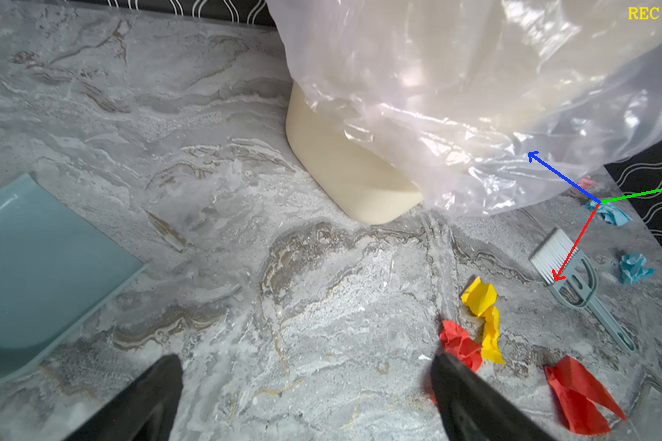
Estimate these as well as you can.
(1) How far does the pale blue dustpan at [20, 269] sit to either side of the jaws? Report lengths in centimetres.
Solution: 22.7 cm to the left
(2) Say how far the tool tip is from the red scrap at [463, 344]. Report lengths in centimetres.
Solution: 27.0 cm
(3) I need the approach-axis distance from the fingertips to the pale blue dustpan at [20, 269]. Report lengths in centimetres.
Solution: 11.2 cm
